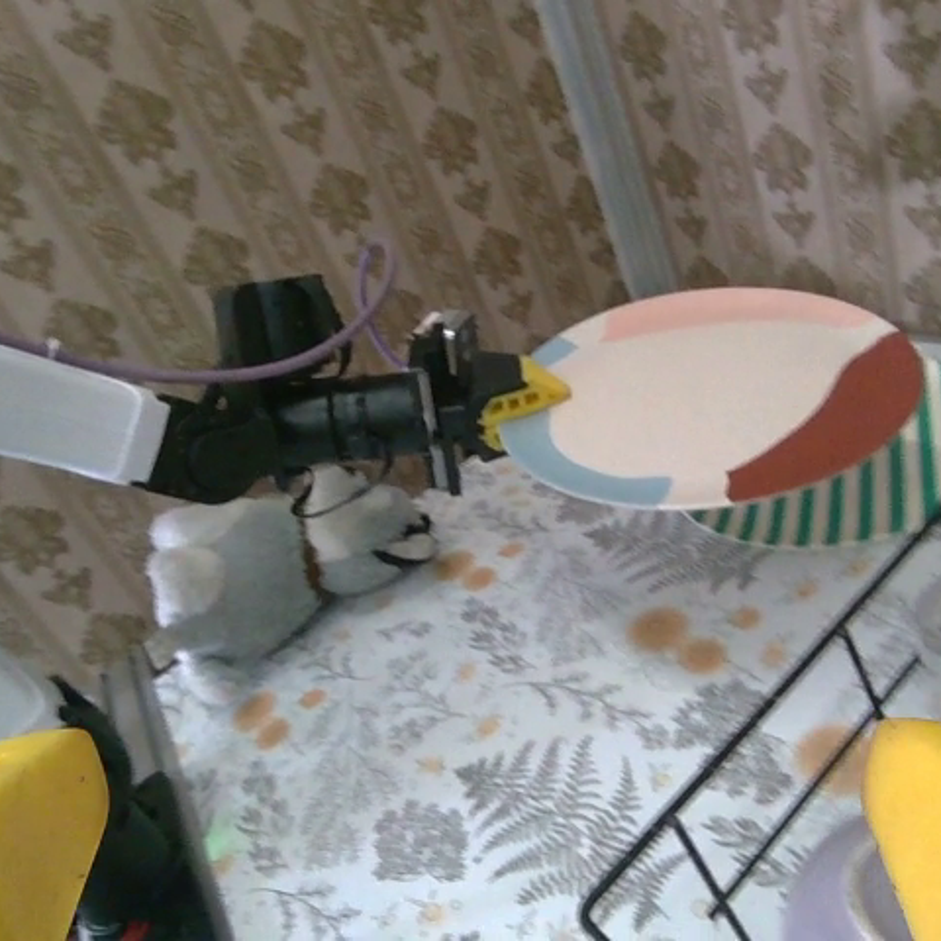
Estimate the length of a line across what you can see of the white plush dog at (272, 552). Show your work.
Physical span ≈ 20.2 cm
Edge pixels: (161, 633), (365, 486)
Apparent span = sqrt((365 - 161)^2 + (633 - 486)^2) = 251 px
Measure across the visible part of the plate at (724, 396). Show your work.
Physical span ≈ 20.0 cm
Edge pixels: (571, 398), (918, 398)
Apparent span = 918 - 571 = 347 px
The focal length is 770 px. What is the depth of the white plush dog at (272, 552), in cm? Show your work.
Distance = focal length * physical span / apparent span = 770 * 20.2 / 251 = 62.0 cm
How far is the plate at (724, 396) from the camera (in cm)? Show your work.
Distance = focal length * physical span / apparent span = 770 * 20.0 / 347 = 44.4 cm
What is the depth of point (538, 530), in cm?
67.1
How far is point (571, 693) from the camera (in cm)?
50.1
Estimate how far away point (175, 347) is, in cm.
73.2
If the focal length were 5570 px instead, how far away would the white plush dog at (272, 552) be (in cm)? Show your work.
Distance = focal length * physical span / apparent span = 5570 * 20.2 / 251 = 448.3 cm
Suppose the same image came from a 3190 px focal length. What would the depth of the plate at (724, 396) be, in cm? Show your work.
Distance = focal length * physical span / apparent span = 3190 * 20.0 / 347 = 183.9 cm
